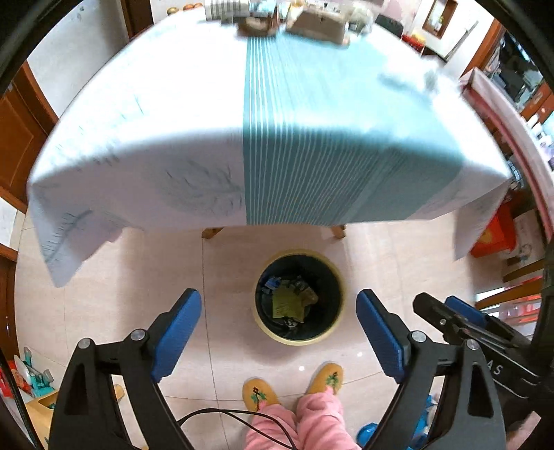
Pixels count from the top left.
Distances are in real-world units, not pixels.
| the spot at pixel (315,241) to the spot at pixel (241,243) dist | 27.2 centimeters. |
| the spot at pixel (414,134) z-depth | 14.1 centimeters. |
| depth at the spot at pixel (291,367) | 62.9 centimeters. |
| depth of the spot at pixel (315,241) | 78.6 centimeters. |
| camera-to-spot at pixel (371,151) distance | 14.1 centimeters. |
